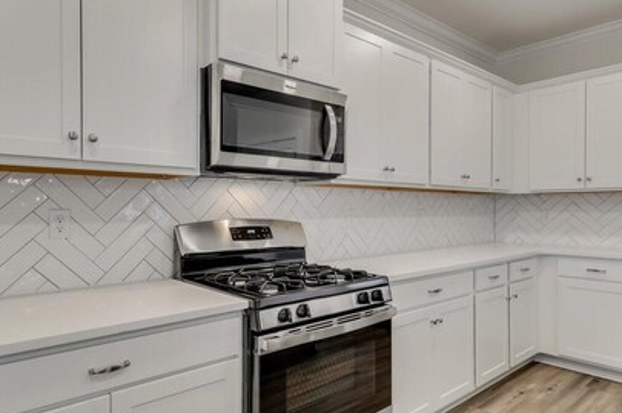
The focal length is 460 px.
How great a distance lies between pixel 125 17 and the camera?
169cm

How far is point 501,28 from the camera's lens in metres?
3.96

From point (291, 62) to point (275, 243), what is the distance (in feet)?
3.02

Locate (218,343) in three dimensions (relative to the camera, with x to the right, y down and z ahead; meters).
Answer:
(-0.32, 0.48, 1.57)

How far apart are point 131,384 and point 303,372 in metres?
0.66

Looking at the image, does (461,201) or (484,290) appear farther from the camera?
(461,201)

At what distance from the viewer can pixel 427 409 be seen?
251 centimetres

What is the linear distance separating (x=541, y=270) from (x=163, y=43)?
3.22 m

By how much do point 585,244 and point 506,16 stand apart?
198cm

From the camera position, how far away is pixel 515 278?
3359 millimetres

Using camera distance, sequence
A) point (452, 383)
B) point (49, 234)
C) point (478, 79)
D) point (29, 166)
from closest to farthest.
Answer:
point (29, 166)
point (49, 234)
point (452, 383)
point (478, 79)

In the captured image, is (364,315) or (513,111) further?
(513,111)

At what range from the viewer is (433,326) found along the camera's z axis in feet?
8.37

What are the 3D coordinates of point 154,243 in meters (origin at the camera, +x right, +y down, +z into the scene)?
(-0.72, 0.17, 2.06)

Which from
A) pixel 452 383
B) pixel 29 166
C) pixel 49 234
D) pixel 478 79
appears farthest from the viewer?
pixel 478 79

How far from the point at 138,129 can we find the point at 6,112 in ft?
1.40

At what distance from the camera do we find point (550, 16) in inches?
147

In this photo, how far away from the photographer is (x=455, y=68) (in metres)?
3.43

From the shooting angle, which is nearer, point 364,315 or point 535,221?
point 364,315

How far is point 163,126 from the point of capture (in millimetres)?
1783

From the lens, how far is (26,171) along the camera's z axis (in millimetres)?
1693

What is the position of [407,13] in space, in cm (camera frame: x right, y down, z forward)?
(72, -145, 360)

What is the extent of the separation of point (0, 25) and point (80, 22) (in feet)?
0.82
